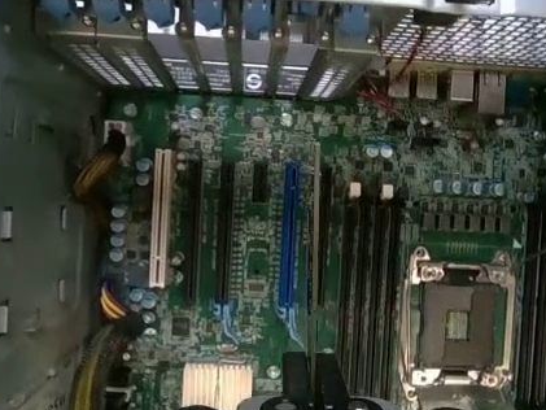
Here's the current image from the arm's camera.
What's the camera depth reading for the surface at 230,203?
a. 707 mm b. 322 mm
b.
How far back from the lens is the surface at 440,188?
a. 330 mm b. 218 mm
a.
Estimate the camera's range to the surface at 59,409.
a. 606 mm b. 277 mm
b.
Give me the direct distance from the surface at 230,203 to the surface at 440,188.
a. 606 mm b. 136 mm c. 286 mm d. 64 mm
b.
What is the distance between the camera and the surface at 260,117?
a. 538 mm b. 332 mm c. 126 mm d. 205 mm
b.
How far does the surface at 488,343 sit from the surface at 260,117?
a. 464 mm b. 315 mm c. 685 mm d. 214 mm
d.
